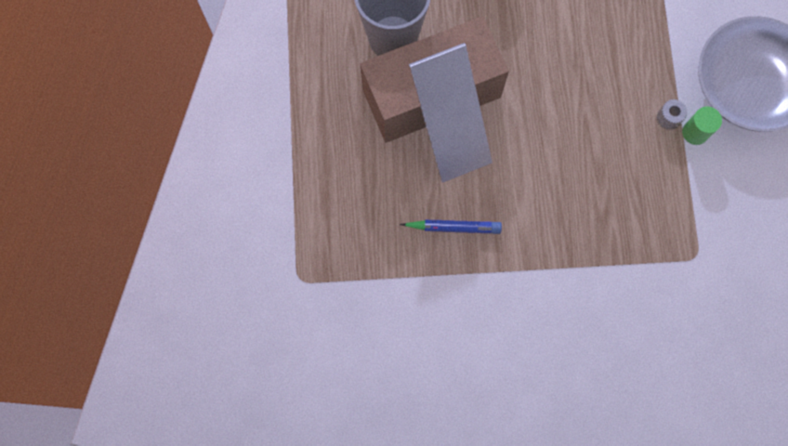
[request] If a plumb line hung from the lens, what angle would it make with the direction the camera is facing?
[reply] 13°.
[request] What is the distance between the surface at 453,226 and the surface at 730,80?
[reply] 342 millimetres.
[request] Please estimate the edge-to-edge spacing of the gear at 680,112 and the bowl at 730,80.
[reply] 21 millimetres.
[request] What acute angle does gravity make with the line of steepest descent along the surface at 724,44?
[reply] 46°.
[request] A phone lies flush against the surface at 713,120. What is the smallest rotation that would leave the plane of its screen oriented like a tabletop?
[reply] 0°.
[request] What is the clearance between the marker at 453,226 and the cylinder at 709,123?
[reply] 219 millimetres.
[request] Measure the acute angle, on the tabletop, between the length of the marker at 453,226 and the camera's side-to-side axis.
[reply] 2°.
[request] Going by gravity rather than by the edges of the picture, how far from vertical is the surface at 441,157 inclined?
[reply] 39°.
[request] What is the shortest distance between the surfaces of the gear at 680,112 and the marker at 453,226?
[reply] 203 millimetres.
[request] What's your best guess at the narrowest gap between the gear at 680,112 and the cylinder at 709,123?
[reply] 4 millimetres.
